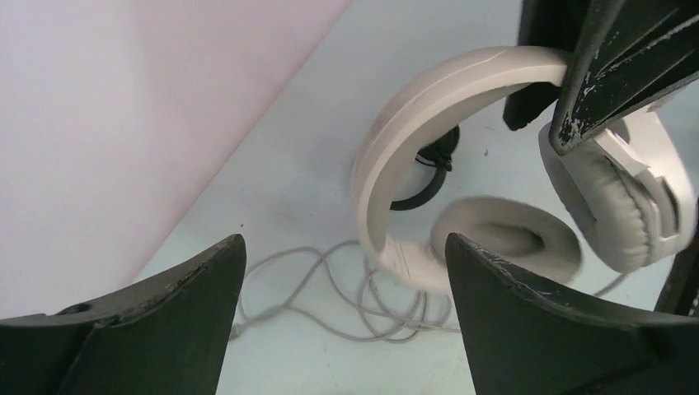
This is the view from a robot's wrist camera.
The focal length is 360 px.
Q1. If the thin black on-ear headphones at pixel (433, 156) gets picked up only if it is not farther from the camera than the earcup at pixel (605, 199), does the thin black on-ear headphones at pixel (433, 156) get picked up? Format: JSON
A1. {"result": "no"}

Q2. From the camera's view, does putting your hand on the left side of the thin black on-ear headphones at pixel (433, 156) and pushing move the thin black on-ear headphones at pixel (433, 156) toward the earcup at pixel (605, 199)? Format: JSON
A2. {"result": "yes"}

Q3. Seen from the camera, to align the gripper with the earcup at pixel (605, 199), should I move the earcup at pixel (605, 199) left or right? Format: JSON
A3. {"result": "left"}

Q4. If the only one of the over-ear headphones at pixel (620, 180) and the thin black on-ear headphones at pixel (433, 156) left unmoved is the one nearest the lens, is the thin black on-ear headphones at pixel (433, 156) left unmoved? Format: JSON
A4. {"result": "no"}

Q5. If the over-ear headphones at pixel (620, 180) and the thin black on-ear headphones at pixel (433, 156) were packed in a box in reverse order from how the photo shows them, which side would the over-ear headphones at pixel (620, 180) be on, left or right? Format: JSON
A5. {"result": "left"}

